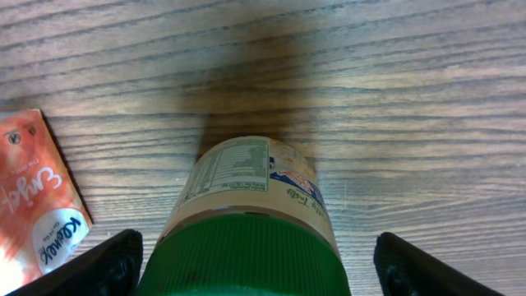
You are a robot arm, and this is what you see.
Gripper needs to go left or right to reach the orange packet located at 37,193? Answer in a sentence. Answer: I'd say left.
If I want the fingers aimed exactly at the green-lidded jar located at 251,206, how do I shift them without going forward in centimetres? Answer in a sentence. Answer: Move 0.3 centimetres left and 2.1 centimetres up.
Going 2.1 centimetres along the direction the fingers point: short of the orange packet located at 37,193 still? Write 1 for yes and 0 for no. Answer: 1
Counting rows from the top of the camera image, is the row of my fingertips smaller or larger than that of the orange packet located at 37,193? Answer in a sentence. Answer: The row number is larger for the fingertips.
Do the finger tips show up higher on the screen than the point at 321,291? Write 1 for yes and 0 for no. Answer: 1.
